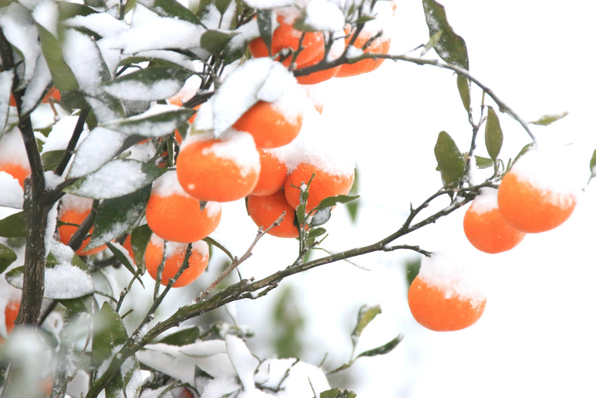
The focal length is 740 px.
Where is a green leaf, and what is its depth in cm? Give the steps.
Position in the image: (115, 178)
Opposite edges: (65, 191), (165, 168)
Span in the image = sqrt((165 - 65)^2 + (191 - 168)^2) = 103 px
Real span: about 8.4 cm
Depth = focal length * real span / span in the image = 740 * 8.4 / 103 = 60.3 cm
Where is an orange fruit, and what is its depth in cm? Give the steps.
Position in the image: (218, 166)
Opposite edges: (176, 169), (259, 163)
Span in the image = sqrt((259 - 176)^2 + (169 - 163)^2) = 83 px
Real span: about 6.2 cm
Depth = focal length * real span / span in the image = 740 * 6.2 / 83 = 55.3 cm
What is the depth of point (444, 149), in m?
0.696
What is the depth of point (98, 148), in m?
0.627
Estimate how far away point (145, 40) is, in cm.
57.1
